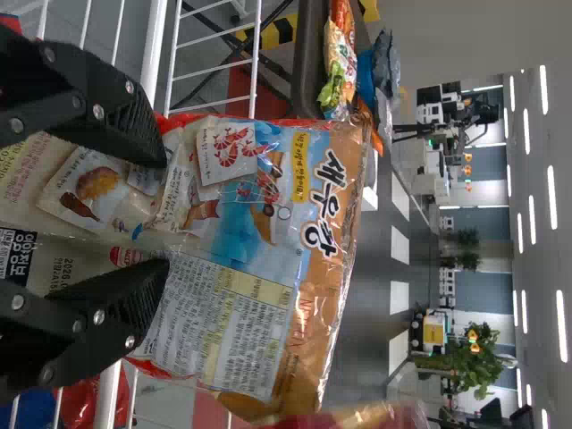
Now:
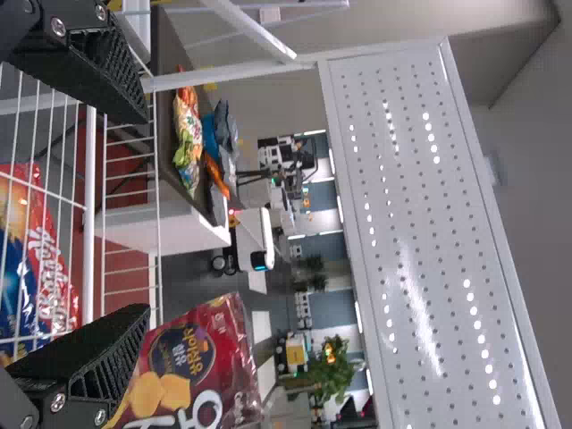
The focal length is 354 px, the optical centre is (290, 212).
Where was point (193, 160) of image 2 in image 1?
[342, 101]
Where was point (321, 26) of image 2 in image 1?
out of view
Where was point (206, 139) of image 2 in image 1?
[360, 80]
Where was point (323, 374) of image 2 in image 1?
[462, 361]
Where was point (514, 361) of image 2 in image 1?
out of view
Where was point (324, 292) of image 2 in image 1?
[475, 272]
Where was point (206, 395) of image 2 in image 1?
out of view
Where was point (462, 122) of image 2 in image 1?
out of view
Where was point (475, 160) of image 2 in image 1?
out of view
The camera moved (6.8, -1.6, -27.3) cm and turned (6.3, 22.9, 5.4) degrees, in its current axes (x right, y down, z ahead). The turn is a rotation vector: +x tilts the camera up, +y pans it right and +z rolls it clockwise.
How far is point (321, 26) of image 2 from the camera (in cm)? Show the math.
Match in image 1: out of view, so can't triangulate
Depth by eye: about 206.9 cm
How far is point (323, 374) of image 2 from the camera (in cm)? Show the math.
Match in image 1: (462, 361)
Lens distortion: small
Corrected for the turn = (462, 361) rotated by (-6.3, -22.9, -5.4) degrees = (327, 380)
Shift in y = 380 - 374 = 6 px, too small to triangulate
Depth by eye: about 629.1 cm
